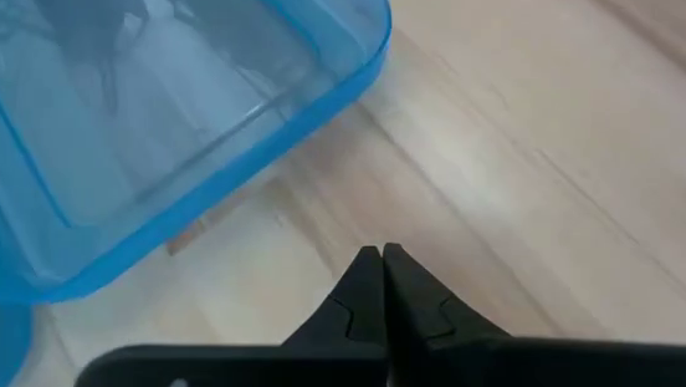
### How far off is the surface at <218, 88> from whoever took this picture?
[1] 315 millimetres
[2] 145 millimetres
2

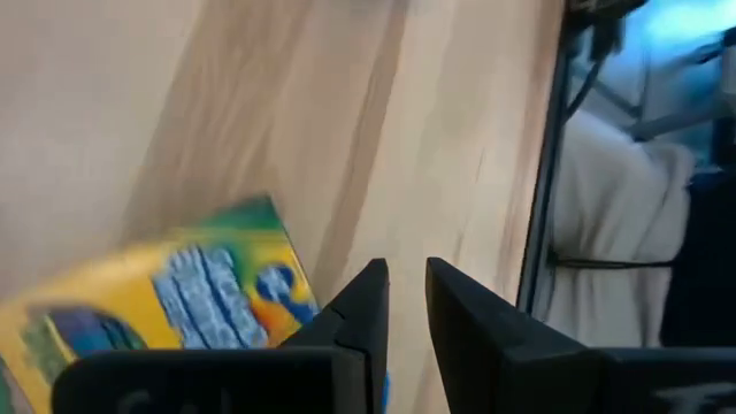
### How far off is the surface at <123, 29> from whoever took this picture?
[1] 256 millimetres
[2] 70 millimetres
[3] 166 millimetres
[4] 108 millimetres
3

